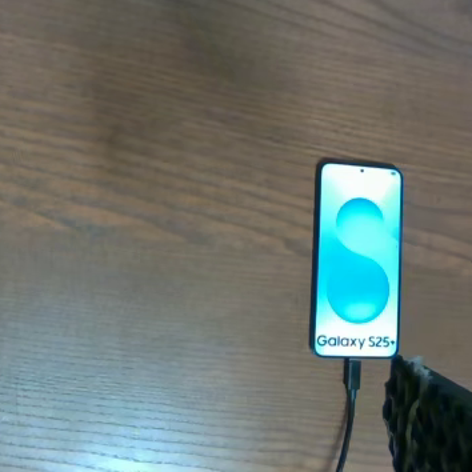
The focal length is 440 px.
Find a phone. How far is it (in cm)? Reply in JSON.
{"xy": [356, 312], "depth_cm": 35.0}
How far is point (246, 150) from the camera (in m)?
0.348
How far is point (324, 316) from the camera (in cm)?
34.7
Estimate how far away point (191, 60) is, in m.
0.344
